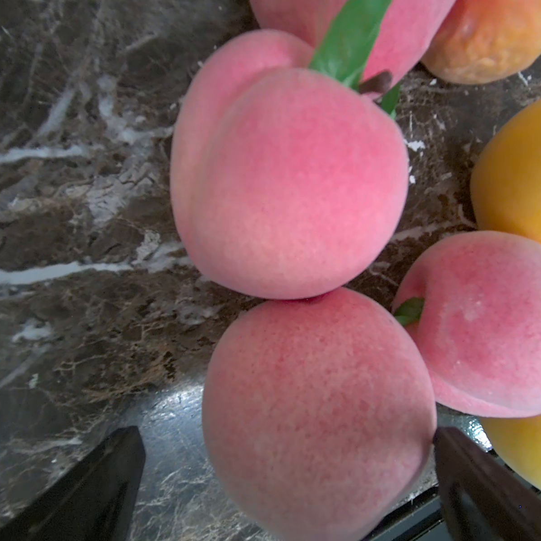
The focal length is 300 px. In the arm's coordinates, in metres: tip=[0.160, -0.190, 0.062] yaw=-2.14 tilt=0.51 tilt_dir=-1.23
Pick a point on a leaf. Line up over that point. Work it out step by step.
Leaf: pixel (341, 53)
Where the gripper would land: (286, 441)
Gap right in the picture ≈ 0.011 m
Gap up in the picture ≈ 0.103 m
Picture right, in the arm's axes = (cos(yaw), sin(yaw)) = (cos(-2.14), sin(-2.14)) = (-0.539, -0.842)
Picture up, in the arm's axes = (-sin(yaw), cos(yaw)) = (0.842, -0.539)
Move = gap right × picture right + gap up × picture up = 0.011 × (-0.539, -0.842) + 0.103 × (0.842, -0.539) = (0.081, -0.065) m
Goal = tip + move = (0.160, -0.190) + (0.081, -0.065) = (0.241, -0.255) m
Length of the move = √(0.081² + (-0.065)²) = 0.104 m
Lined up already (within 0.02 m)? 0.104 ≥ 0.02, so no
